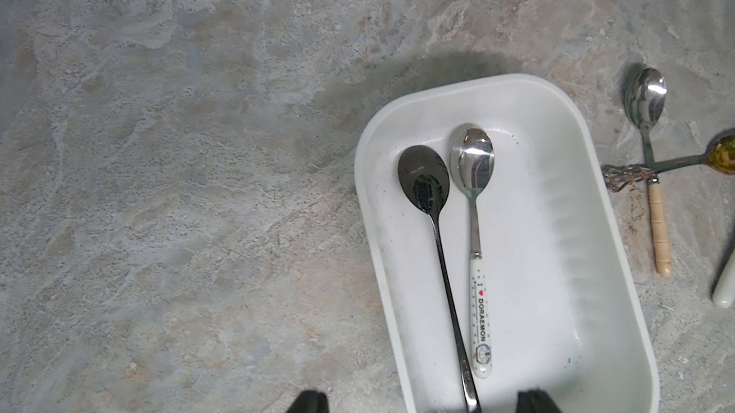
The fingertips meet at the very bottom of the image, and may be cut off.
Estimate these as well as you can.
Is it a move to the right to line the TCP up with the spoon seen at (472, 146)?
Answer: Yep.
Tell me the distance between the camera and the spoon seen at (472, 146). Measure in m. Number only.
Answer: 0.294
